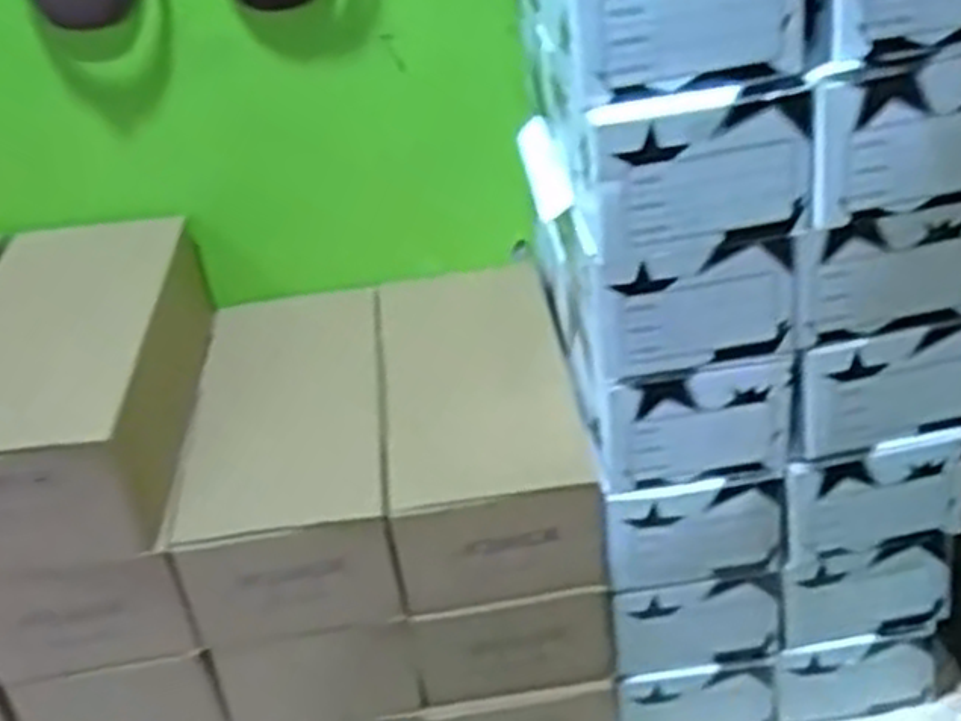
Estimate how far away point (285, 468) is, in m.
0.765
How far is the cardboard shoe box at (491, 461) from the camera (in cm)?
81.8
